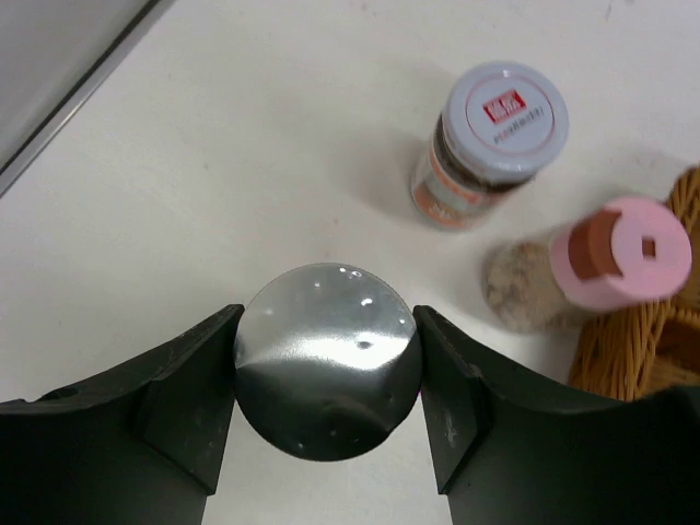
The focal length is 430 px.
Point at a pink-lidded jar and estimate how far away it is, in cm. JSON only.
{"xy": [623, 257], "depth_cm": 18.2}
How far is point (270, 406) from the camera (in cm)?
11.8
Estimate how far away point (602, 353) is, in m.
0.24
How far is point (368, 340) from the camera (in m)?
0.12
